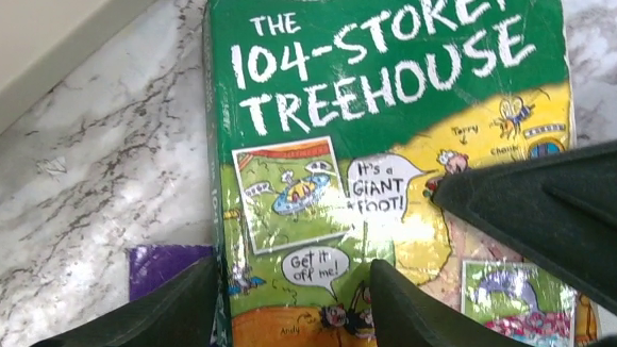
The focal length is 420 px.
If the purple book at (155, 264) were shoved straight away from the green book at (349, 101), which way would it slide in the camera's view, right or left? left
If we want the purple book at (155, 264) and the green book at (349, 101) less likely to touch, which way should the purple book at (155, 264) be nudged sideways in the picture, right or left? left
